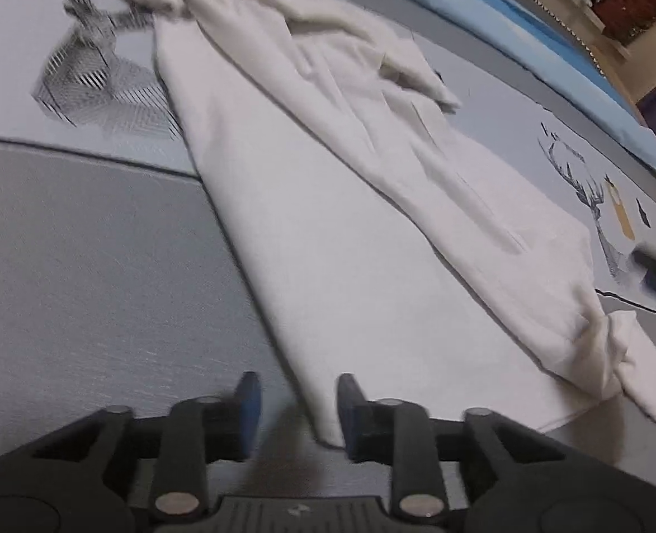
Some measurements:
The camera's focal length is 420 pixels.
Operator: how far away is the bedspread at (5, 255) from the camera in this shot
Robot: 17 cm.
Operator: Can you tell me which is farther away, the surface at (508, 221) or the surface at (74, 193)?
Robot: The surface at (508, 221) is farther.
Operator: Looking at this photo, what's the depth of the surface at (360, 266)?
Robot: It's about 27 cm away.
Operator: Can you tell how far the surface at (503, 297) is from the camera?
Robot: The camera is 32 cm from the surface at (503, 297).
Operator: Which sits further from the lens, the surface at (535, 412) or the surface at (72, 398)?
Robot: The surface at (535, 412).
